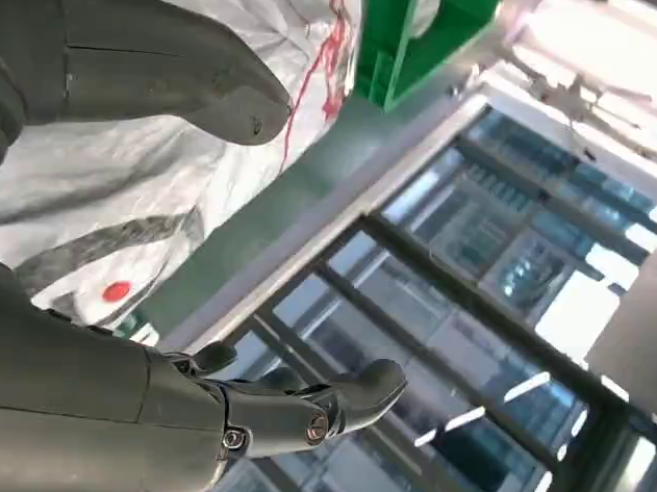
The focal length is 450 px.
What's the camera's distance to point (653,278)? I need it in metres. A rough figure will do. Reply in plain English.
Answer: From where the picture was taken, point (653,278) is about 3.46 metres away.
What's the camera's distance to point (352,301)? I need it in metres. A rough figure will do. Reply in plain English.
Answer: From where the picture was taken, point (352,301) is about 3.54 metres away.
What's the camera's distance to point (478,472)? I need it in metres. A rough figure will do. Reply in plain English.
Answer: From where the picture was taken, point (478,472) is about 3.10 metres away.
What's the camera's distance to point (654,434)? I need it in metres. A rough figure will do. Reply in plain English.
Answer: From where the picture was taken, point (654,434) is about 3.08 metres away.
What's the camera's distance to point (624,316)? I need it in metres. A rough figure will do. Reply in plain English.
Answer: From where the picture was taken, point (624,316) is about 3.34 metres away.
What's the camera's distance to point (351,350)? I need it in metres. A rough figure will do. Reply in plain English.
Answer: From where the picture was taken, point (351,350) is about 3.41 metres away.
